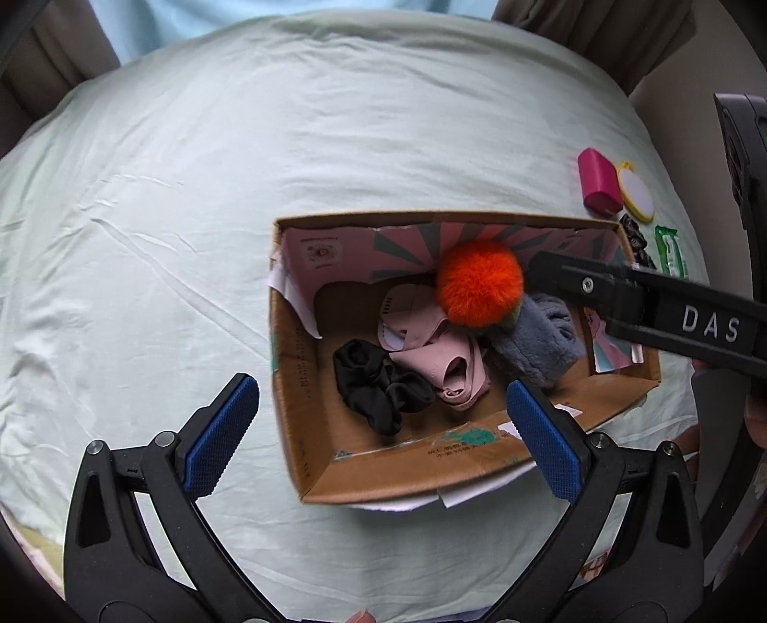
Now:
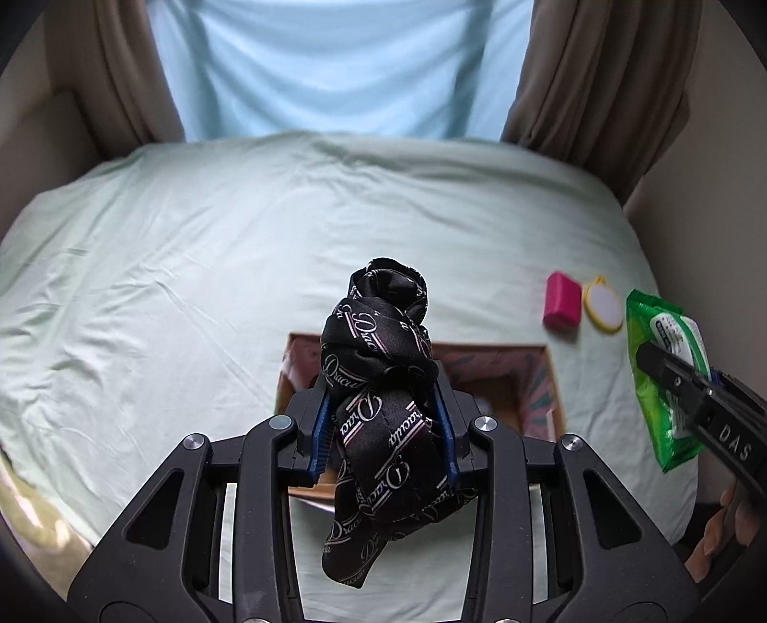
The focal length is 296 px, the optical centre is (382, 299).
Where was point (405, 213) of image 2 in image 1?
[402, 78]
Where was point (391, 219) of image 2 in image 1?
[387, 84]
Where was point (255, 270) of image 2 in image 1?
[213, 164]
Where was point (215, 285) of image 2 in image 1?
[162, 197]
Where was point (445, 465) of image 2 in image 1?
on the gripper
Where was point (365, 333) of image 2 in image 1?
moved
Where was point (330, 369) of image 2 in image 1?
moved
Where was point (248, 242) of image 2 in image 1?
[200, 135]
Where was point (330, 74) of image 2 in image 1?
out of view
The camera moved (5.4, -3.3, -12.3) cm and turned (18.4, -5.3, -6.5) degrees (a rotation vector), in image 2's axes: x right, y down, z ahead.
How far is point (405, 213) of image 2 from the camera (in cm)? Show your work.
Same point in image 1: (402, 78)
Lens distortion: too large to triangulate
Depth by eye ≈ 56.3 cm
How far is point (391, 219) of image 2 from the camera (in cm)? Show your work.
Same point in image 1: (387, 84)
Lens distortion: too large to triangulate
Depth by eye ≈ 55.1 cm
